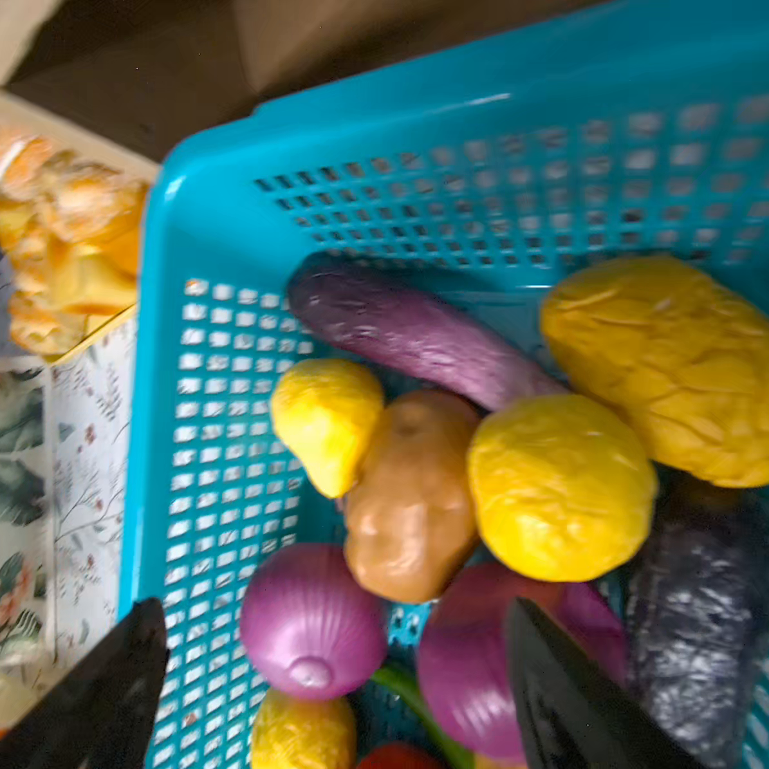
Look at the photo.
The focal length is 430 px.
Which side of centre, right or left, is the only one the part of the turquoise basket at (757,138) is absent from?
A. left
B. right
A
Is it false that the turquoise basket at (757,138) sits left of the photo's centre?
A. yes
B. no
A
